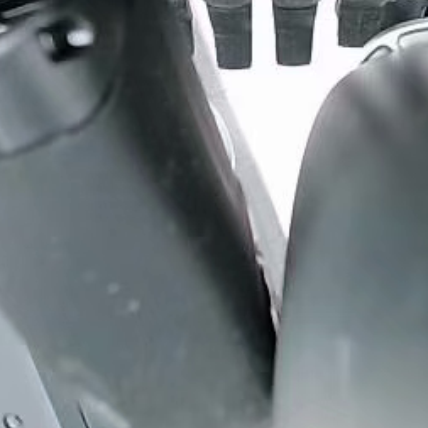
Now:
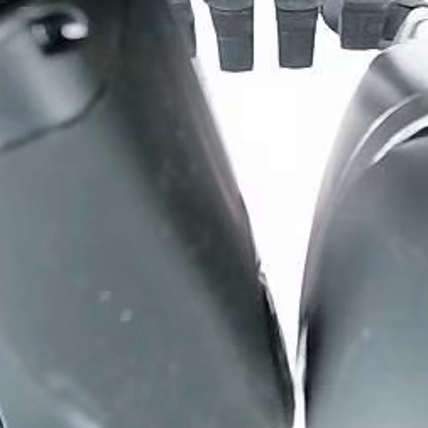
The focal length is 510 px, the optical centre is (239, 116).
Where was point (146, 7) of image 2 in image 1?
on the gripper
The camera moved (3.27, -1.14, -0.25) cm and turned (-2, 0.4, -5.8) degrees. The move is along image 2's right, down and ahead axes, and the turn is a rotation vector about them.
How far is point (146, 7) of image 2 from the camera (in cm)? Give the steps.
Match in image 1: it moves with the camera, so can't triangulate
Estimated depth ≈ 6.7 cm
